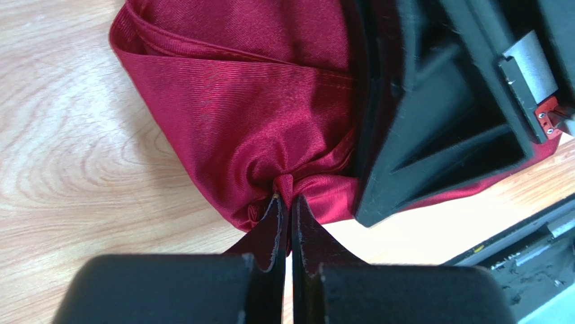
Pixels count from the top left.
does the napkin at (x=256, y=101) sit closer to the lens than the spot at (x=416, y=228) does
Reply YES or NO. YES.
Need depth of the table at (x=74, y=135) from the camera. [metres] About 0.113 m.
How far away from the viewer does the spot at (x=114, y=214) sit? [metres] About 0.129 m.
Compute the norm of the vector from the napkin at (x=256, y=101) to the table at (x=74, y=135). [metres] About 0.074 m.
what's the gap in depth from the spot at (x=27, y=119) to the spot at (x=200, y=240)
[metres] About 0.045 m.
